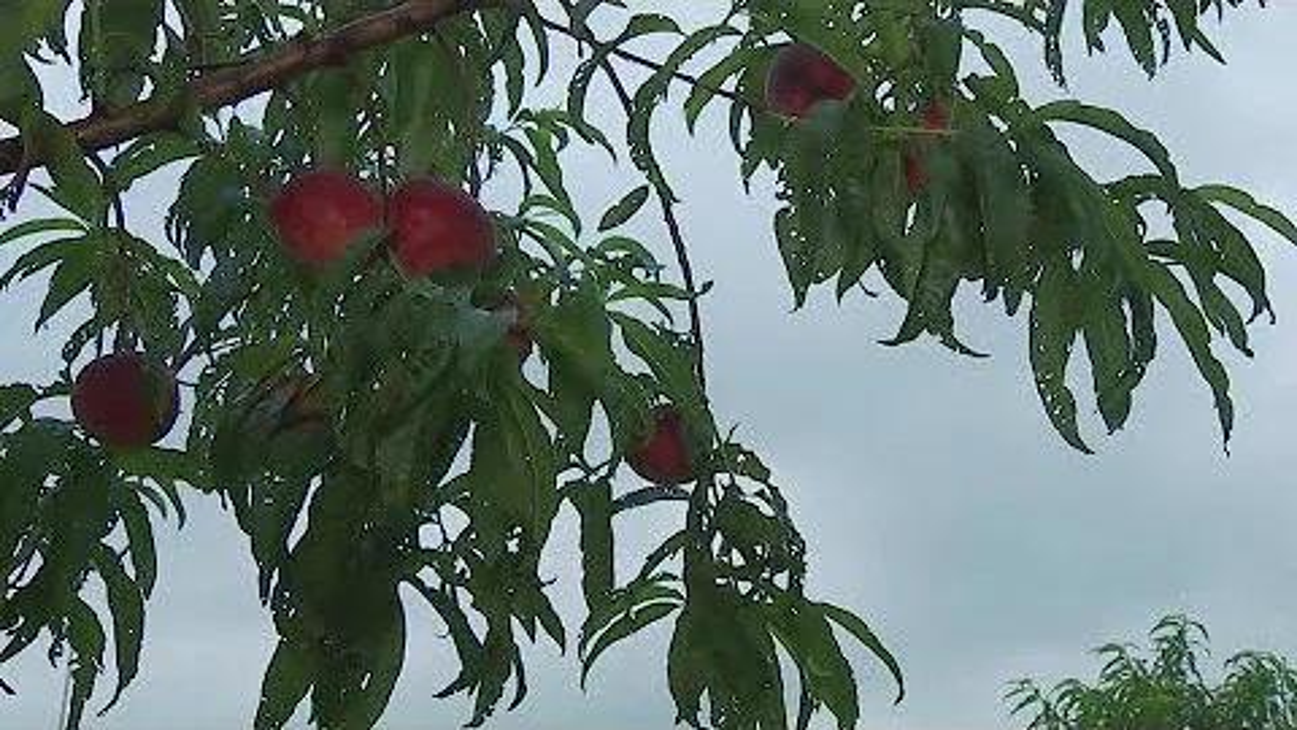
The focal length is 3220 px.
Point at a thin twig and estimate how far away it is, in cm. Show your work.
Position in the image: (647, 63)
Endpoints: (541, 20), (760, 106)
Apparent size = √((760 − 541)² + (106 − 20)²) = 235 px
True size ≈ 15.3 cm
Distance from the camera = focal length × true size ÷ apparent size = 3220 × 15.3 ÷ 235 = 209.6 cm
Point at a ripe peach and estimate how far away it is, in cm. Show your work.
Position in the image: (322, 214)
Endpoints: (276, 231), (374, 196)
Apparent size = √((374 − 276)² + (231 − 196)²) = 104 px
True size ≈ 6.4 cm
Distance from the camera = focal length × true size ÷ apparent size = 3220 × 6.4 ÷ 104 = 198.2 cm
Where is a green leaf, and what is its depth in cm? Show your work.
Position in the image: (1055, 347)
Endpoints: (1049, 258), (1074, 447)
Apparent size = √((1074 − 1049)² + (447 − 258)²) = 191 px
True size ≈ 12.0 cm
Distance from the camera = focal length × true size ÷ apparent size = 3220 × 12.0 ÷ 191 = 202.3 cm
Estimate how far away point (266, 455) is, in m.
1.983
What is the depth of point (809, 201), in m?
1.943
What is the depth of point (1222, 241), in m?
2.103
